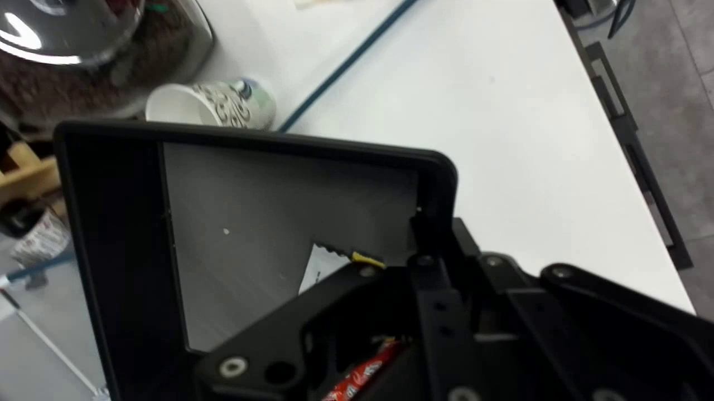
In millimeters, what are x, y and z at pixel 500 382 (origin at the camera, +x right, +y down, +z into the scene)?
(28, 36, 82)

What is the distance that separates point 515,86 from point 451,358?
1.155ft

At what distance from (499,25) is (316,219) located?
268 mm

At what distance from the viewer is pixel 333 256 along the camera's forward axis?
20.8 centimetres

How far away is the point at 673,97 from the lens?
42.59 inches

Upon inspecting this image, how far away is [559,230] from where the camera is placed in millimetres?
420

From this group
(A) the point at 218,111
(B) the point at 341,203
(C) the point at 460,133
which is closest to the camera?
(B) the point at 341,203

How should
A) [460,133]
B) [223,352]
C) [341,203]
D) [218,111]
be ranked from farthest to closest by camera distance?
[460,133], [218,111], [341,203], [223,352]

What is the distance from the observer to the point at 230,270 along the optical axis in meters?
0.228

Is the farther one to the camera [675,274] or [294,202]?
[675,274]

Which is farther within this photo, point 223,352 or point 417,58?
point 417,58

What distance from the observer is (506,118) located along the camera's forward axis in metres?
0.392

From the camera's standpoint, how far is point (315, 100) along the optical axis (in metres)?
0.455

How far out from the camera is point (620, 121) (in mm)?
901

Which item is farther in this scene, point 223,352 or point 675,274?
point 675,274

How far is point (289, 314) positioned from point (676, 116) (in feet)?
4.408

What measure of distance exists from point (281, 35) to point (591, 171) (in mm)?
340

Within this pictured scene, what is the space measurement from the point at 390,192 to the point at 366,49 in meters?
0.270

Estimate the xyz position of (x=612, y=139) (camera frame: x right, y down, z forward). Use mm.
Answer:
(228, -57, 370)

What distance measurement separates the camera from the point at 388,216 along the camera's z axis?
0.624ft

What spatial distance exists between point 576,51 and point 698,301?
1.365 meters

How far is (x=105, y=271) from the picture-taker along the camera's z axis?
0.660 feet

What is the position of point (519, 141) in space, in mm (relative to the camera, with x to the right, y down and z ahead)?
(155, -59, 397)
